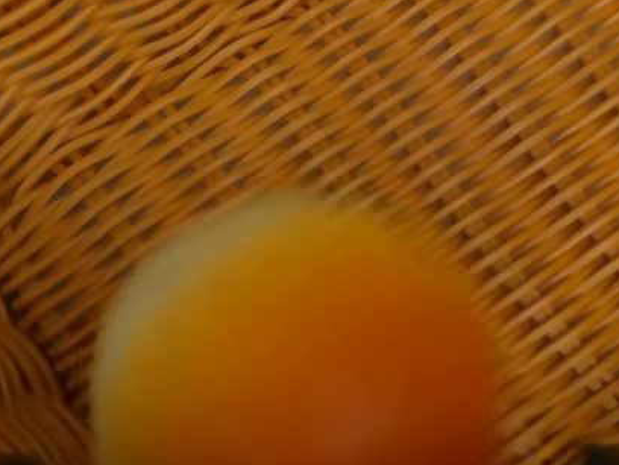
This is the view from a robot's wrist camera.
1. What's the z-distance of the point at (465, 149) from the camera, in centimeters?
25.2 cm
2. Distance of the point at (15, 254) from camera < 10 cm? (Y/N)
N
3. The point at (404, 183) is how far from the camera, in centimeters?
24.8 cm
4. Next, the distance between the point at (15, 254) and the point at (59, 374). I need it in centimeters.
3.3 cm
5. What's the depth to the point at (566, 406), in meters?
0.235 m
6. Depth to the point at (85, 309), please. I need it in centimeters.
23.2 cm
